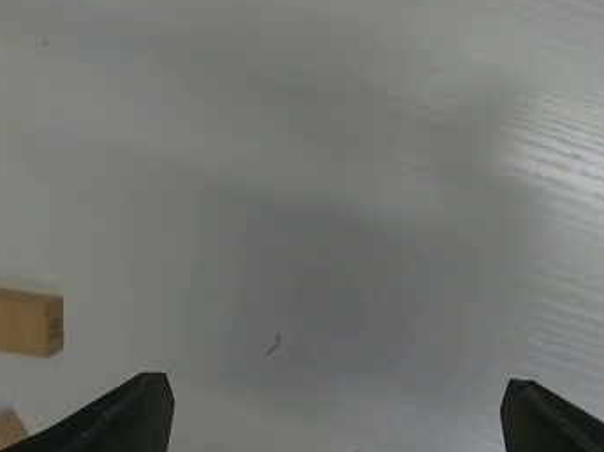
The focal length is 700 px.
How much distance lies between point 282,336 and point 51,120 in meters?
0.131

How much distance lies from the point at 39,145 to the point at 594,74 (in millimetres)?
222

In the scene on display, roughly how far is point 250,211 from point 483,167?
0.093m

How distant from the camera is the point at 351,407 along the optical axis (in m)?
0.283

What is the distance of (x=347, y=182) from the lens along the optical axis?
273 millimetres

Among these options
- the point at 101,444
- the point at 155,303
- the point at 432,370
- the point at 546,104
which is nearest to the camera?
the point at 101,444

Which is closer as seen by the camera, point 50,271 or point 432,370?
point 432,370

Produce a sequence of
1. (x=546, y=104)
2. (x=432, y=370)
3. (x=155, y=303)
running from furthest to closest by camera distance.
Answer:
(x=155, y=303), (x=432, y=370), (x=546, y=104)

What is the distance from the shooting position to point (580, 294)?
25.6 centimetres

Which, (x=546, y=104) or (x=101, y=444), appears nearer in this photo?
(x=101, y=444)

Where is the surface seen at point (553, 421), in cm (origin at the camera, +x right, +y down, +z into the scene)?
(4.2, 3.2, 10.9)

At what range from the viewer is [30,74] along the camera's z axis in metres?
0.299

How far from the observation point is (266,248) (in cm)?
28.3

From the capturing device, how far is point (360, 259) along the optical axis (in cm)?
27.5

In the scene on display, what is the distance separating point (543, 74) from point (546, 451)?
173 millimetres

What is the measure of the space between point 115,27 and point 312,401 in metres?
0.171

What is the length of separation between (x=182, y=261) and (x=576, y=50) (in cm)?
17.3

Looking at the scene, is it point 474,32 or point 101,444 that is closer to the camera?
point 101,444

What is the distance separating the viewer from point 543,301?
0.853ft

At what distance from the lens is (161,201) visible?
292mm

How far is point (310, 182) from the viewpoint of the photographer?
0.276 meters

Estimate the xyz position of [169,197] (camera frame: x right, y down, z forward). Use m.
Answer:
(-0.054, -0.011, 0.291)

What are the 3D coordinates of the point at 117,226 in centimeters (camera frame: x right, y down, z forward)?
(-7.7, 0.1, 29.8)
